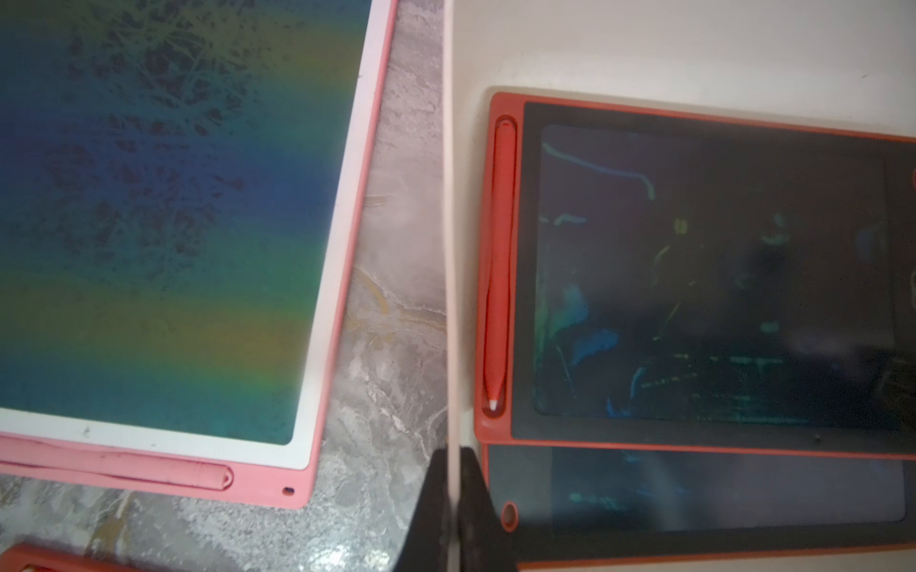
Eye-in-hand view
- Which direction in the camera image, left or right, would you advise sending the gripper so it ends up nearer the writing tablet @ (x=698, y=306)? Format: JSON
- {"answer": "right"}
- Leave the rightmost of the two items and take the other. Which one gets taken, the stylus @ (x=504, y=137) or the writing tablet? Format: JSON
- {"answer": "the stylus"}
